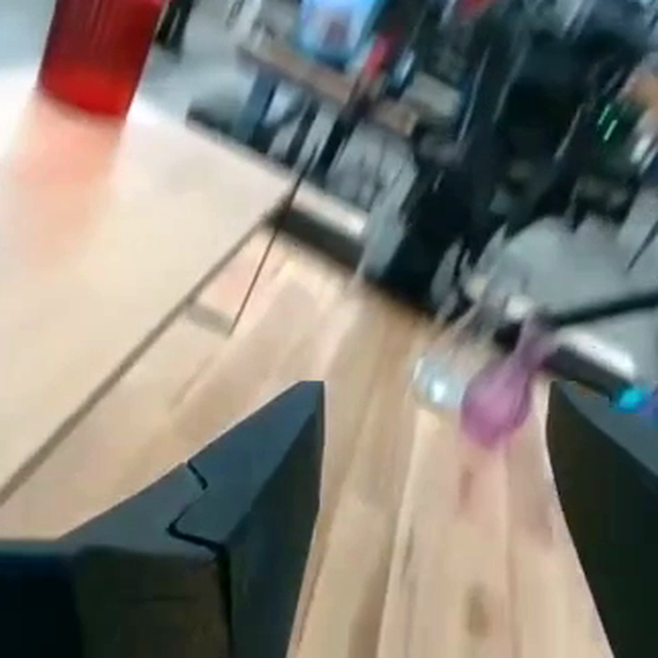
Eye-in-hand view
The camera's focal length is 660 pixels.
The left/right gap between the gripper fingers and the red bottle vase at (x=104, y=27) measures 183mm to the left.
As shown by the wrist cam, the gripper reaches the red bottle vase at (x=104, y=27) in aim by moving up.
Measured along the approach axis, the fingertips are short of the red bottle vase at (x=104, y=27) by 335mm.
